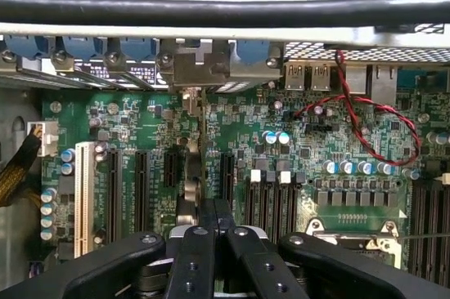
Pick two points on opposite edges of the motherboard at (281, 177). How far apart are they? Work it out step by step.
Real span ≈ 27.5 cm
Endpoints: (43, 172), (416, 180)
Apparent span = sqrt((416 - 43)^2 + (180 - 172)^2) = 373 px
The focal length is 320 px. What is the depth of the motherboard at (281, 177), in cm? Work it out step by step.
Distance = focal length * real span / apparent span = 320 * 27.5 / 373 = 23.6 cm
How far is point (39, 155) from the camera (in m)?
0.213
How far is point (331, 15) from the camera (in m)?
0.078
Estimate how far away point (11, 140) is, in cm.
21.2
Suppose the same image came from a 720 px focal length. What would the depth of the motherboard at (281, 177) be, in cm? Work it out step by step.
Distance = focal length * real span / apparent span = 720 * 27.5 / 373 = 53.1 cm
